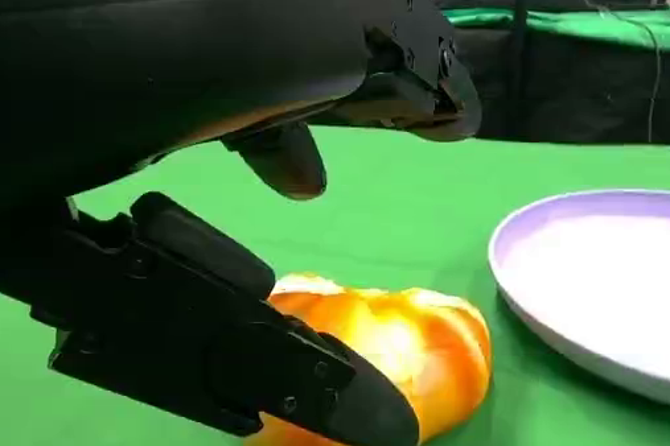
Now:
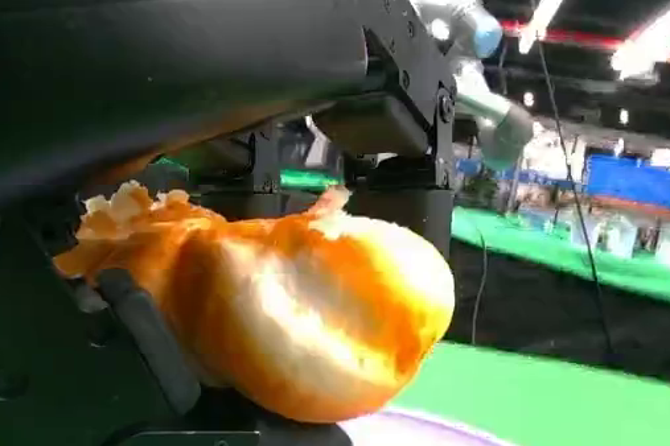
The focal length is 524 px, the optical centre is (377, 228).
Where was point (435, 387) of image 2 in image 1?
[652, 181]
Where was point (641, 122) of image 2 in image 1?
out of view
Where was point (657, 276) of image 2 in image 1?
out of view
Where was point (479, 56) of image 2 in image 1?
out of view
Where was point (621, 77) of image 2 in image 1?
out of view
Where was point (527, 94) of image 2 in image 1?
out of view
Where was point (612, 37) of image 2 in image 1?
out of view
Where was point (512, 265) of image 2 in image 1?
out of view
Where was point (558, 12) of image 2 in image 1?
out of view
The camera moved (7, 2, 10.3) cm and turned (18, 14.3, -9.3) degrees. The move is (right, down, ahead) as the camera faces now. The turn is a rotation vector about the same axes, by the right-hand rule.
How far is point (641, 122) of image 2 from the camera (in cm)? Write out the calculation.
Match in image 1: out of view, so can't triangulate
Depth by eye ≈ 614.6 cm
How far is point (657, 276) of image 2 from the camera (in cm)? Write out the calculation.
Match in image 1: out of view, so can't triangulate
Depth by eye ≈ 86.8 cm
